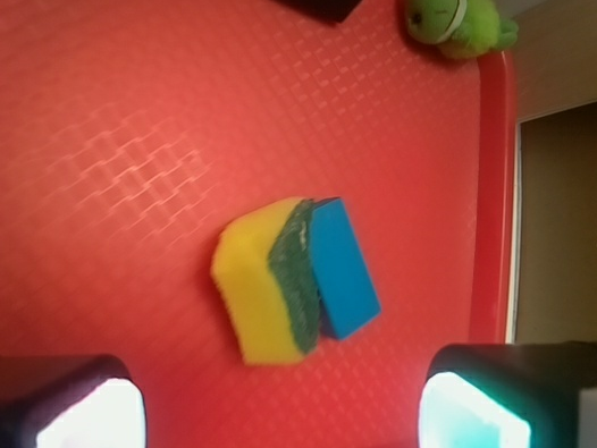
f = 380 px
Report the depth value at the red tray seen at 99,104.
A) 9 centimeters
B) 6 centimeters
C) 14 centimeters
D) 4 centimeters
C
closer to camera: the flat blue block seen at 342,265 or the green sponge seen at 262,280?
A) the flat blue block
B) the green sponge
B
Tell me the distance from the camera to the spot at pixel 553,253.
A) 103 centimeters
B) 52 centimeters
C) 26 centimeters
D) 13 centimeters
C
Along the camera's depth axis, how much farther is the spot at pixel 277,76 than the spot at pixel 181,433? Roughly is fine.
4 centimeters.
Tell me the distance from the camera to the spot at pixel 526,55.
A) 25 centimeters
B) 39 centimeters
A
